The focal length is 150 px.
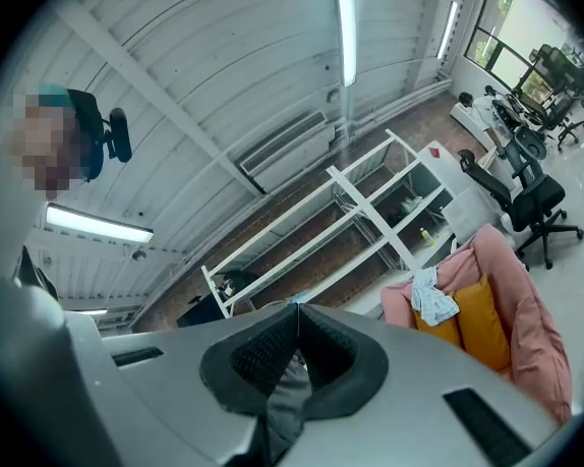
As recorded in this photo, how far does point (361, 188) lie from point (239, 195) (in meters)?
1.965

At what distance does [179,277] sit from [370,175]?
156.97 inches

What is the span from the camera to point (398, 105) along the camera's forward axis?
75.04 inches

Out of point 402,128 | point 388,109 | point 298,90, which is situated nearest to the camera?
point 298,90

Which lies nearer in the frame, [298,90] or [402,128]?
[298,90]

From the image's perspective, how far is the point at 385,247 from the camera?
6.079 feet

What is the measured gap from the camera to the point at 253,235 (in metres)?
2.469

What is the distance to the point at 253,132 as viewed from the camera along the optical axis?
5.069 ft

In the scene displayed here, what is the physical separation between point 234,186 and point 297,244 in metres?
1.316

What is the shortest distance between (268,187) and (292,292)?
159.8 centimetres

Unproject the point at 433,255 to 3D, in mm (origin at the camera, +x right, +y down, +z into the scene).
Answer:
(1406, 229, 1179)

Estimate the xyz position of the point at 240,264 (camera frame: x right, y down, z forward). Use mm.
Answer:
(-736, 436, 2136)

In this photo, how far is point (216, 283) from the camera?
1.794 m

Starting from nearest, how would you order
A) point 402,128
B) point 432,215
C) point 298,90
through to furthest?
point 298,90, point 432,215, point 402,128

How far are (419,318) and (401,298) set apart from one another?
160 mm

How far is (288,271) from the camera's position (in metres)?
2.204

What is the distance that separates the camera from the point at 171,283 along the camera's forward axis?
272.6 centimetres

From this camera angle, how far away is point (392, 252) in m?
1.814

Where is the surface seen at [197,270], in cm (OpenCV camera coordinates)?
(-178.5, 69.2, 265.6)

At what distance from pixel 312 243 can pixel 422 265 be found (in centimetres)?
112.8

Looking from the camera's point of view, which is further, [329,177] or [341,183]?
[329,177]

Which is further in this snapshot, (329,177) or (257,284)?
(329,177)

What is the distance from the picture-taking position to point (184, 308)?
2602mm
